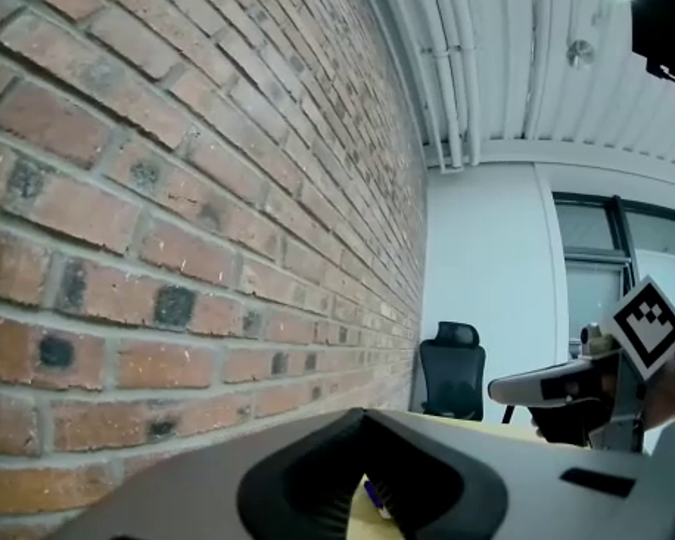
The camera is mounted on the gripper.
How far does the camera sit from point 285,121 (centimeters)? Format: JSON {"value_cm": 34.9}
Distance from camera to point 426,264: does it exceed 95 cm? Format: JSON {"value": true}
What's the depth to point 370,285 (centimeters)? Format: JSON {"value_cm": 67.0}
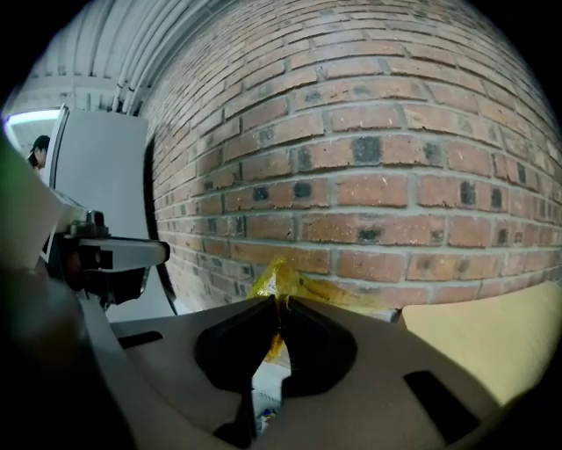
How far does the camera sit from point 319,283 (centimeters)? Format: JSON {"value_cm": 22.9}
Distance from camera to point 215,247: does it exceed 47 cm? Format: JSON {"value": false}
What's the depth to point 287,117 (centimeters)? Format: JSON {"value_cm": 19.8}
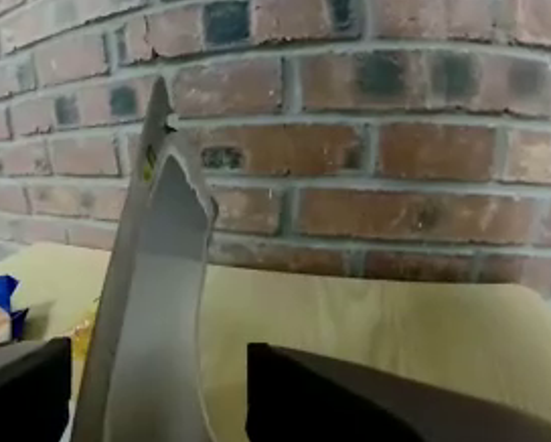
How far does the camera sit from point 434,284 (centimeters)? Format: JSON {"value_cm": 31.0}
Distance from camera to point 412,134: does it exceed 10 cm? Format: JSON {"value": true}
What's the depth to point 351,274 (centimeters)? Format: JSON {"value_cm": 32.8}
